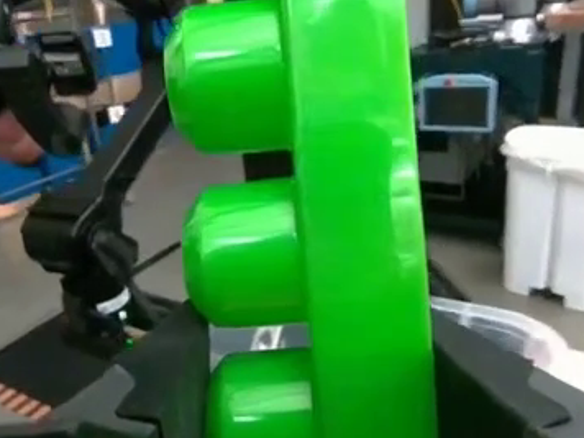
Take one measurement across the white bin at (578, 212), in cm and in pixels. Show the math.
Real size ~ 65.6 cm
Opposite edges: (564, 306), (582, 128)
Apparent size = sqrt((582 - 564)**2 + (306 - 128)**2) = 179 px
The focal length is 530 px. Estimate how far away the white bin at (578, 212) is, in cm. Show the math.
Depth = focal length * real size / apparent size = 530 * 65.6 / 179 = 194.2 cm
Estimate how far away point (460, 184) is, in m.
2.432
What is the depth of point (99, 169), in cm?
52.3
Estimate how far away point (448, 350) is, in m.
0.082
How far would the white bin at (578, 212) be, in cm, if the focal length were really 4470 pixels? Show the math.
Depth = focal length * real size / apparent size = 4470 * 65.6 / 179 = 1638.2 cm
